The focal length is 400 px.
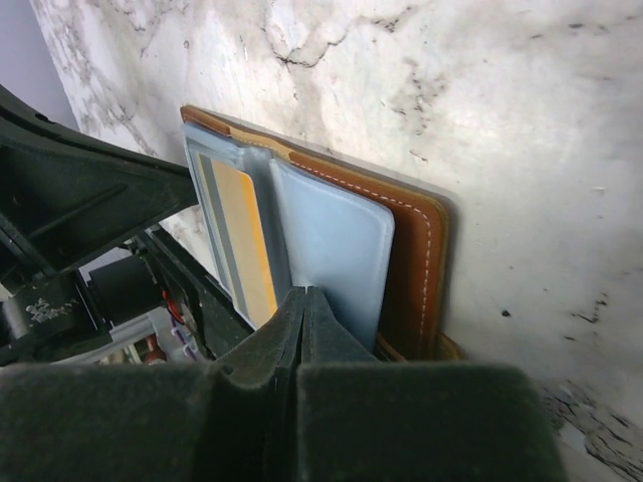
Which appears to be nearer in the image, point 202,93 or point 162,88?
point 202,93

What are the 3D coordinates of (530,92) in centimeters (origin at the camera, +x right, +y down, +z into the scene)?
(3.6, -2.6, 6.9)

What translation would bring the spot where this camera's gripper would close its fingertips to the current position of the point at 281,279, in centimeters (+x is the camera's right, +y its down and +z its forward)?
(-1.1, -0.5, 0.8)

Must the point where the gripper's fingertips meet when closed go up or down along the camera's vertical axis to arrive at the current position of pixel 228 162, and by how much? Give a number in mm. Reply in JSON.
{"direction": "up", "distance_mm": 50}

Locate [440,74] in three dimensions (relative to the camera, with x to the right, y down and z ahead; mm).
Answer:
(24, -35, 81)

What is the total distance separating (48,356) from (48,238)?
0.211 m

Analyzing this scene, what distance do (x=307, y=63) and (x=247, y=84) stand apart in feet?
0.127

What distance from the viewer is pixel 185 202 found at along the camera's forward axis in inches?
8.11

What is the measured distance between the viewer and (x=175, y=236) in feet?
1.067

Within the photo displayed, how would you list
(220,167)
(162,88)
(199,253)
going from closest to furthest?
(220,167) < (162,88) < (199,253)

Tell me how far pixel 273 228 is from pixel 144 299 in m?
0.302

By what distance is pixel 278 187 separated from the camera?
0.135 meters

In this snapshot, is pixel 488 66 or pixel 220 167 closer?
pixel 488 66

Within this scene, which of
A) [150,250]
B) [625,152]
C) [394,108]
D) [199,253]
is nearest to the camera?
[625,152]

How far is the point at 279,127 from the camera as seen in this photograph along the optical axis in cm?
13.6

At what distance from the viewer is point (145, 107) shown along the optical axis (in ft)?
0.834

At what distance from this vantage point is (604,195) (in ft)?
0.216

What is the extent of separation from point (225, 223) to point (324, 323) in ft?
0.302

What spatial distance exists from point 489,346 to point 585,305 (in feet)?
0.095

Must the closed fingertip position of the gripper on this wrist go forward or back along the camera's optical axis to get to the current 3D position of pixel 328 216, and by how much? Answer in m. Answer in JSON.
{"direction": "back", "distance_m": 0.032}

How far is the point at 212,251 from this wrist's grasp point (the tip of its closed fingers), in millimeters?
81

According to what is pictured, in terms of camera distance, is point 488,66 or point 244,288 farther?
point 244,288

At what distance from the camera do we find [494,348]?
9.8 cm

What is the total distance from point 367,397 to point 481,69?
2.66 inches

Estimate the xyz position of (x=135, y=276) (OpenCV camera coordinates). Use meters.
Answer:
(-0.188, 0.033, 0.391)

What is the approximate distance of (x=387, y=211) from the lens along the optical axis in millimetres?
98

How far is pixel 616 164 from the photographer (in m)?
0.063
